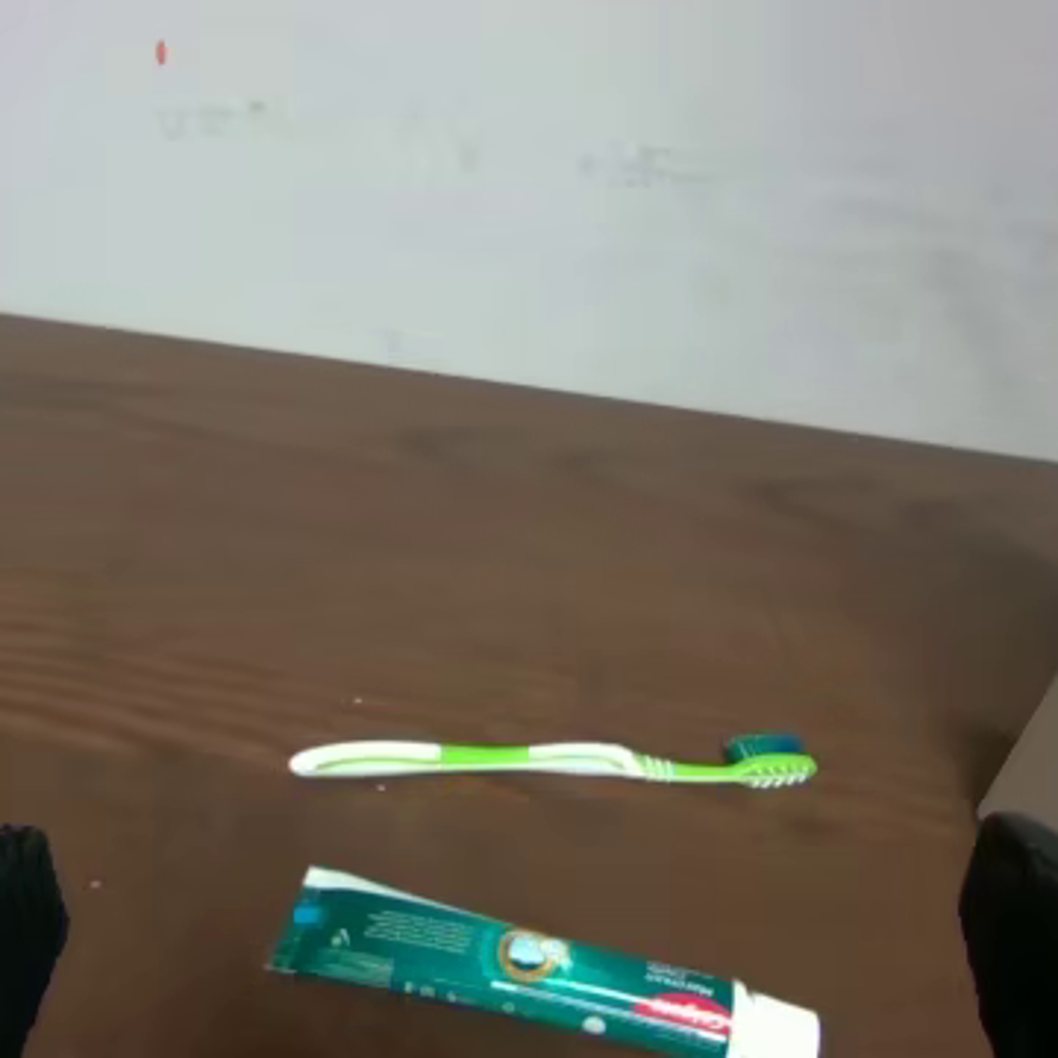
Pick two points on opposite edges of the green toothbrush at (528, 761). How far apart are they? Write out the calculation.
Real size ≈ 18.8 cm
Edges: (292, 761), (812, 761)
Apparent size = 812 − 292 = 520 px
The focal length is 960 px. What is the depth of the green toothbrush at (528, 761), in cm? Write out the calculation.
Depth = focal length × real size ÷ apparent size = 960 × 18.8 ÷ 520 = 34.7 cm
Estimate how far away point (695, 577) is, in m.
0.453
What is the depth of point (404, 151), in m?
0.539
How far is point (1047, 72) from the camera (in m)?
0.504
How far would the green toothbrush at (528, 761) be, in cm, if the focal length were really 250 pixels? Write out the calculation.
Depth = focal length × real size ÷ apparent size = 250 × 18.8 ÷ 520 = 9.0 cm
